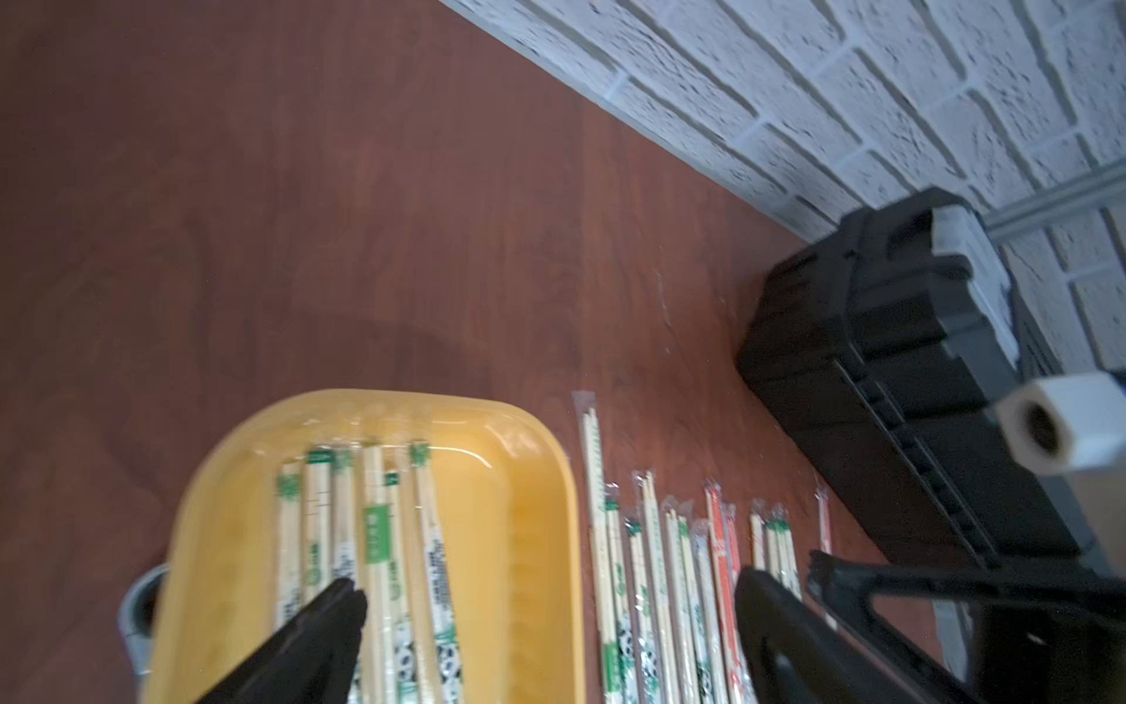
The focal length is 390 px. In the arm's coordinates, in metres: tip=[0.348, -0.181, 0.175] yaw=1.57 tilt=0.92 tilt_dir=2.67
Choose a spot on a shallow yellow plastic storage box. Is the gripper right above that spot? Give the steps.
Shallow yellow plastic storage box: pixel (502, 473)
Going straight down, the gripper lands at: (414, 531)
Offset right in the image: about 0.050 m
Offset up in the image: about 0.031 m
Image right, in the arm's axes = (cos(yaw), sin(yaw)) = (cos(1.57), sin(1.57)) = (0.001, 1.000)
Image up, in the arm's axes = (-sin(yaw), cos(yaw)) = (-1.000, 0.001)
Move = offset right * image right + offset up * image up = 0.050 * (0.001, 1.000) + 0.031 * (-1.000, 0.001) = (-0.031, 0.050) m
Target = tip + move = (0.348, -0.181) + (-0.031, 0.050) = (0.317, -0.131) m
Length of the move = sqrt((-0.031)^2 + 0.050^2) = 0.059 m
Lined up (within 0.02 m)? 0.059 >= 0.02, so no
